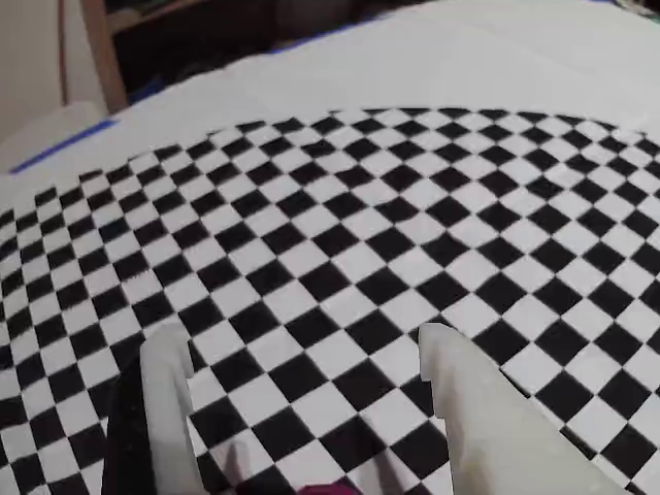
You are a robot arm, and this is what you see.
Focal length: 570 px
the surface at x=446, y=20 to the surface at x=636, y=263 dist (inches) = 14
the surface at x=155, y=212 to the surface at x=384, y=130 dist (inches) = 6
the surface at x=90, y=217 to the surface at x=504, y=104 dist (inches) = 12
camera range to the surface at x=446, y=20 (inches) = 21
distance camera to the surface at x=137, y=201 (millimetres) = 341
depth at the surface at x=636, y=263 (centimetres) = 27
